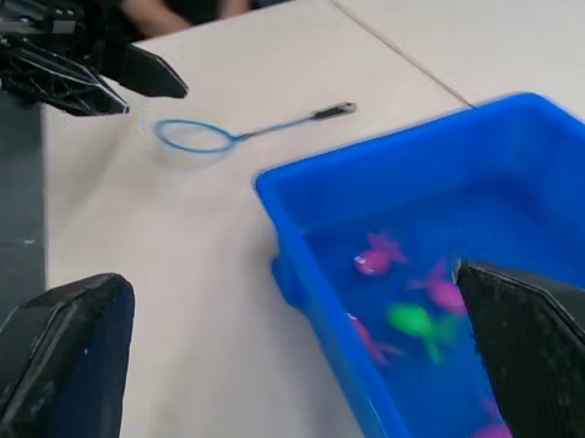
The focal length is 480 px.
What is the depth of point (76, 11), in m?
0.283
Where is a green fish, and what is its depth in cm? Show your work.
Pixel: (410, 319)
Endpoints: (387, 318), (450, 341)
Size in pixels = √((450 − 387)² + (341 − 318)²) = 67 px
Physical size ≈ 3.6 cm
Depth = focal length × physical size ÷ size in pixels = 480 × 3.6 ÷ 67 = 25.8 cm
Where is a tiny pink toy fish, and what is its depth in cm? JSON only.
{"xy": [375, 259], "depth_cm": 30.0}
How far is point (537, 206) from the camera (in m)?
0.318
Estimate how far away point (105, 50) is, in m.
0.320
